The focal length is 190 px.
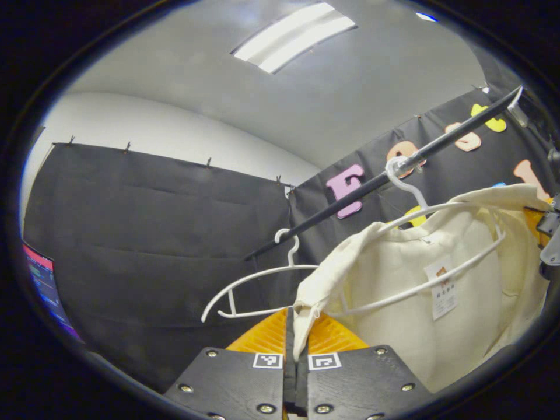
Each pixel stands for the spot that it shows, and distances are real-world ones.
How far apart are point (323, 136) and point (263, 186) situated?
4.335ft

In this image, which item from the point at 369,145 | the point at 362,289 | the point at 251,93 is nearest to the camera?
the point at 362,289

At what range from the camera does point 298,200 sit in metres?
1.436

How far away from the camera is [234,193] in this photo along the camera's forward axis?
1226 mm

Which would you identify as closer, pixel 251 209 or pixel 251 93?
pixel 251 209

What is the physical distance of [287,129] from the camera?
207.8 cm

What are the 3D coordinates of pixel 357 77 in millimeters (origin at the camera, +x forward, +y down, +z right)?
(1383, -1622, 787)

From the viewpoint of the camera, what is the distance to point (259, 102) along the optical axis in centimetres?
166.8

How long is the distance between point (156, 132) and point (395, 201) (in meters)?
1.750

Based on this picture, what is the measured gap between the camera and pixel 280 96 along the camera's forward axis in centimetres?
162.1

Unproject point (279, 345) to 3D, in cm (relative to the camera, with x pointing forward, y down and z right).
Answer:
(8.3, 9.1, -0.2)

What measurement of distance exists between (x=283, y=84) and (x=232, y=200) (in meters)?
1.432

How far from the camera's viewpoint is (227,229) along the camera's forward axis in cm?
103.3

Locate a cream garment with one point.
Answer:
[408,280]

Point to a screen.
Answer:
[45, 286]

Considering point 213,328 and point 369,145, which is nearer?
point 213,328

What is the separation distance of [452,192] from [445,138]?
698 millimetres

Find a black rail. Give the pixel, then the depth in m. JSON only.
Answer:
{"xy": [370, 186], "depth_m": 0.265}

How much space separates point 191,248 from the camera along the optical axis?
83.7 cm

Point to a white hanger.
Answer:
(472, 261)

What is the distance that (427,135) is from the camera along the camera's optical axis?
71.9 centimetres
